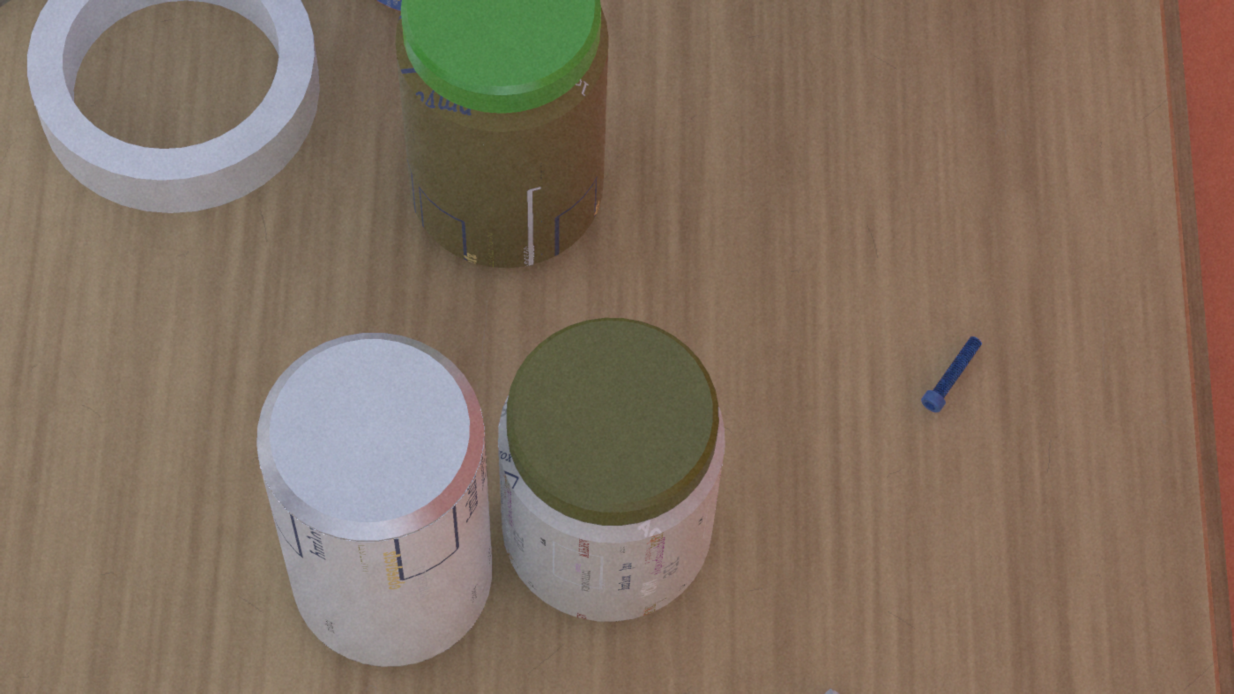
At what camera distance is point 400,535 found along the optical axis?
0.76 meters

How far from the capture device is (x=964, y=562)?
2.902 ft

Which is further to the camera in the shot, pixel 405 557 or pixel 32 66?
pixel 32 66

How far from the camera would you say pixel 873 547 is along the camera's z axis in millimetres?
886

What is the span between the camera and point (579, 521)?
0.80 meters

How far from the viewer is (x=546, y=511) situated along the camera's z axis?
80.3cm

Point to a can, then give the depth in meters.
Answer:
(379,496), 0.759 meters

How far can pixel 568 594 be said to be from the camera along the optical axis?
85.0 centimetres

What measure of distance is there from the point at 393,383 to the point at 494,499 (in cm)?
12.6

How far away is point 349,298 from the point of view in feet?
3.02

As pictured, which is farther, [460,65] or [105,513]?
[105,513]

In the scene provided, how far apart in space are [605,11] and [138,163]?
0.595 feet

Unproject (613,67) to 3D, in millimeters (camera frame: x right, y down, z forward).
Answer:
(-1, -102, 963)

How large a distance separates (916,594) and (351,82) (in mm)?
276

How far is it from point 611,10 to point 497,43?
0.15 metres

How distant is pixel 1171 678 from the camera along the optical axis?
869 mm

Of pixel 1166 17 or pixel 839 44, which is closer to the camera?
pixel 839 44

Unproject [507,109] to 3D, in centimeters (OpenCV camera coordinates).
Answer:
(-3.4, -7.4, 82.8)
